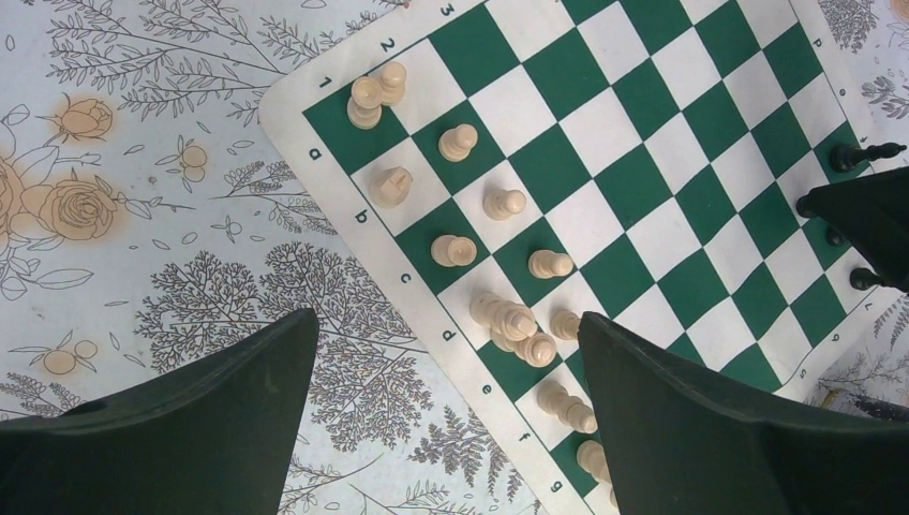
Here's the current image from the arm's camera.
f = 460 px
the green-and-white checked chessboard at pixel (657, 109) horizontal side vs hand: right
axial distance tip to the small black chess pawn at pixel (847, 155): 165 millimeters
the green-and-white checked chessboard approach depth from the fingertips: 160 millimeters
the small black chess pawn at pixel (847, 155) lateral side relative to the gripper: right
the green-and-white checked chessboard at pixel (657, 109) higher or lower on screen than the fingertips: higher
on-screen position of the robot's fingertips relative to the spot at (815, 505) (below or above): above
